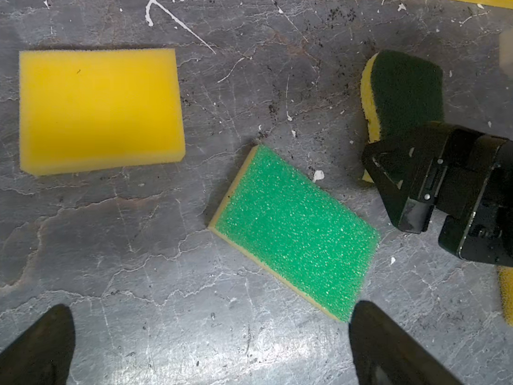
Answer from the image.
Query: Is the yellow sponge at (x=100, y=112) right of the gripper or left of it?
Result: Confirmed: left.
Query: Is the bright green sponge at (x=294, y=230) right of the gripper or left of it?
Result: Confirmed: right.
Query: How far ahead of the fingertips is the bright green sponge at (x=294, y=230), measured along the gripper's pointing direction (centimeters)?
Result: 11.4 cm ahead.
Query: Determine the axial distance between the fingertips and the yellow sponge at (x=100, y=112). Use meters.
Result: Roughly 0.127 m.
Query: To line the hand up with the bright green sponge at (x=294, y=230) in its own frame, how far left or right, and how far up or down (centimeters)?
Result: It's 6.1 cm to the right and 6.2 cm down in the gripper's frame.
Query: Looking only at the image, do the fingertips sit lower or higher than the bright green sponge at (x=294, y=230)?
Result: The fingertips are lower in the image.
